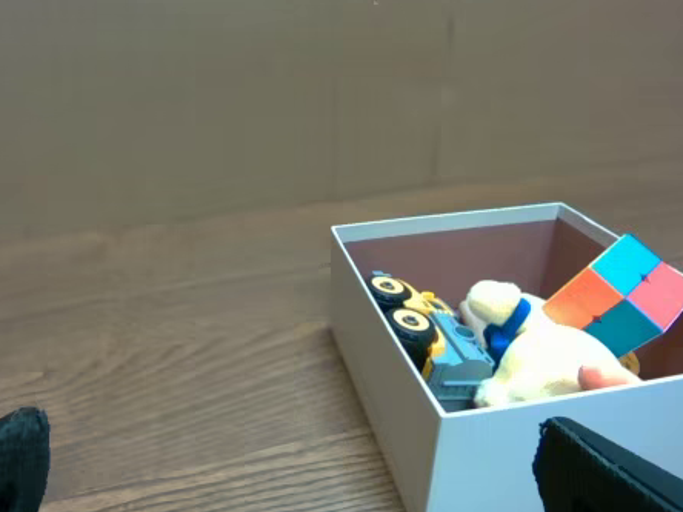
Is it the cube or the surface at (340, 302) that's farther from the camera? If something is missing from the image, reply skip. the surface at (340, 302)
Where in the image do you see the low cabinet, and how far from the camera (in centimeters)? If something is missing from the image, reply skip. skip
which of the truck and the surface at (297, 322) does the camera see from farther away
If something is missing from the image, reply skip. the surface at (297, 322)
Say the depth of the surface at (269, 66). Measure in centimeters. approximately 54.9 cm
